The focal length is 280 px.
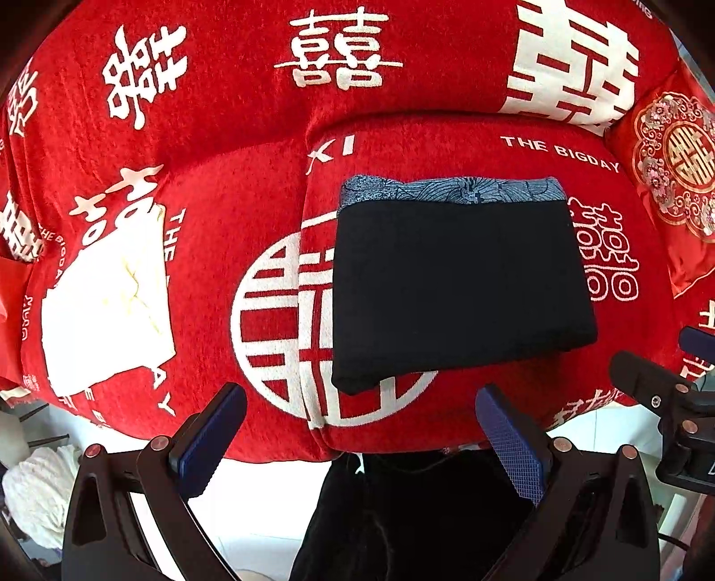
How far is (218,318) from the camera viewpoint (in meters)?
0.34

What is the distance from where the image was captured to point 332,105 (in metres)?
0.36

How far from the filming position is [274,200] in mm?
382

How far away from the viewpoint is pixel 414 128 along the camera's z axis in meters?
0.39

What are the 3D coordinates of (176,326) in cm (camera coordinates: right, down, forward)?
(-26.8, 3.5, 33.9)

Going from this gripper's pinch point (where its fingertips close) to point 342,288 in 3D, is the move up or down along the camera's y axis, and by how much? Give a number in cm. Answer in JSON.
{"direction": "up", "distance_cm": 5.0}

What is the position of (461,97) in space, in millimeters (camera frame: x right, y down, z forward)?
(163, -329, 331)

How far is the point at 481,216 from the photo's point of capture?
0.859ft

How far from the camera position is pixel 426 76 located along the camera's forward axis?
0.30m

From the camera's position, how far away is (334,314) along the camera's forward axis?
0.29m

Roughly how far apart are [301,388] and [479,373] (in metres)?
0.21

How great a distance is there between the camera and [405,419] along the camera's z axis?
0.962 feet

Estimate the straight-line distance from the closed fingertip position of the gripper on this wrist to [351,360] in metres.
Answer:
0.15

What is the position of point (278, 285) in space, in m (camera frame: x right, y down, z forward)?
(-0.104, -0.021, 0.343)

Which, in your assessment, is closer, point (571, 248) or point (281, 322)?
point (571, 248)

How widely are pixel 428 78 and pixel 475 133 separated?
0.409 feet

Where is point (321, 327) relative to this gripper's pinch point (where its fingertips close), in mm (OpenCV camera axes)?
(-44, -5, 189)

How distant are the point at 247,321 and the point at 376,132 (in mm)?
353

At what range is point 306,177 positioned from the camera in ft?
1.29

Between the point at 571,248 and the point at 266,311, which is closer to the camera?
the point at 571,248

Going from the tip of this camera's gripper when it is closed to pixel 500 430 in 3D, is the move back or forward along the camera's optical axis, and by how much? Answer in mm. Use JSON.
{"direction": "back", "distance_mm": 44}

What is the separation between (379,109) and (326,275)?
11.27 inches

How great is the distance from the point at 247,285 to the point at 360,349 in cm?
17.9

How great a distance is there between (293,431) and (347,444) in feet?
0.23
